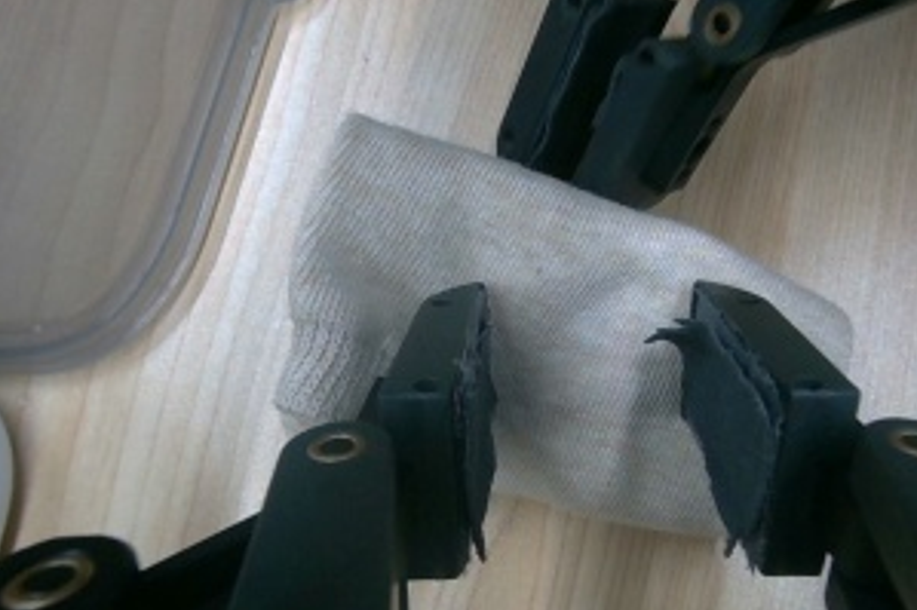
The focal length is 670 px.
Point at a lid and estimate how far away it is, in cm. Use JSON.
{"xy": [75, 81], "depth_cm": 16.0}
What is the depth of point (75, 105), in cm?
15.8
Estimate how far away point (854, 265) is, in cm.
13.6
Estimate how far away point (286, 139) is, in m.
0.15
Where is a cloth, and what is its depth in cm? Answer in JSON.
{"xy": [437, 219], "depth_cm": 9.1}
